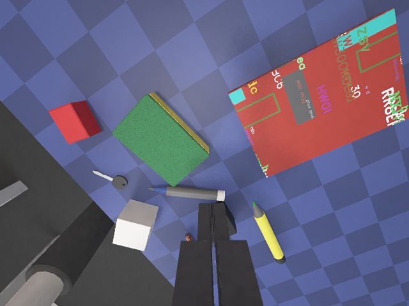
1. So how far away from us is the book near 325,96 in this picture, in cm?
I'd estimate 24.0 cm.
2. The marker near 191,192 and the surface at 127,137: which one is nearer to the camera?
The surface at 127,137 is closer to the camera.
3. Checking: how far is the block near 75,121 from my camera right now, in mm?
Estimated at 243 mm.
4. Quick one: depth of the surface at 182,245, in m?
Looks like 0.130 m.
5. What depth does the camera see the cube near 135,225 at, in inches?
It's 11.0 in away.
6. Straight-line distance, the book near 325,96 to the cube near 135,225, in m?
That's roughly 0.314 m.
